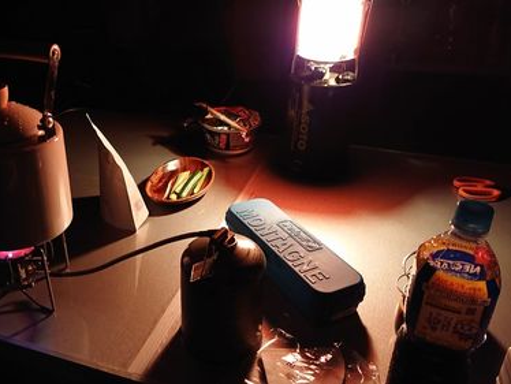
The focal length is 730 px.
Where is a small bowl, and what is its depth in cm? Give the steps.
Position in the image: (168, 179)
Edge pixels: (145, 190), (212, 167)
Apparent size = sqrt((212 - 145)**2 + (190 - 167)**2) = 71 px
True size ~ 11.2 cm
Distance = focal length * true size / apparent size = 730 * 11.2 / 71 = 115.2 cm
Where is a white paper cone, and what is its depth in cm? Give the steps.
Position in the image: (118, 189)
Edge pixels: (86, 114), (131, 230)
Apparent size = sqrt((131 - 86)**2 + (230 - 114)**2) = 124 px
True size ~ 17.1 cm
Distance = focal length * true size / apparent size = 730 * 17.1 / 124 = 100.7 cm
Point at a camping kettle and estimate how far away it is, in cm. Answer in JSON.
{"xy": [6, 161], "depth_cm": 76.7}
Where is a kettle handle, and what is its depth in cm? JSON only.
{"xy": [14, 56], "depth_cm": 86.0}
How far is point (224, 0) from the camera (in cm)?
133.0
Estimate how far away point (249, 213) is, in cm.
96.3
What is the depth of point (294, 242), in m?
0.898
